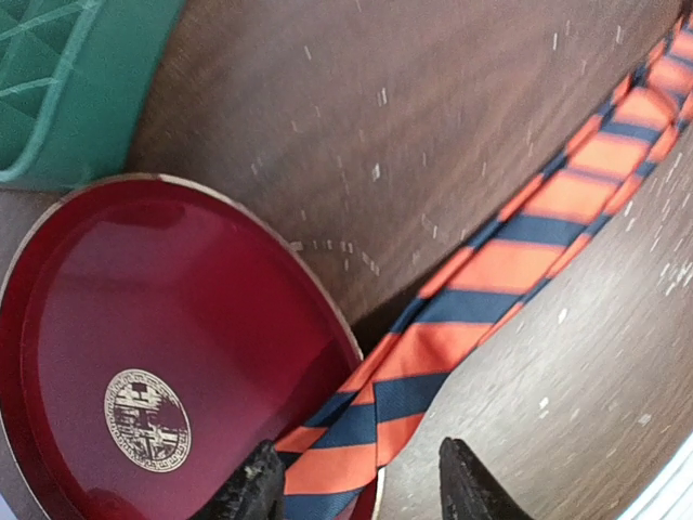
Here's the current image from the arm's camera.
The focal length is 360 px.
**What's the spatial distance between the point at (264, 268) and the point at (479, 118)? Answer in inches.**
5.8

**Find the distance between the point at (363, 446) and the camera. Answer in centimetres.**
15.5

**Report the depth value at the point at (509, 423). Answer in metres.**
0.180

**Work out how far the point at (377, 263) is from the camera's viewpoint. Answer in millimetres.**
190

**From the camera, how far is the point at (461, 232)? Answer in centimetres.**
18.7

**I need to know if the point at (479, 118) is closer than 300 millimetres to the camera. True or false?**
True.

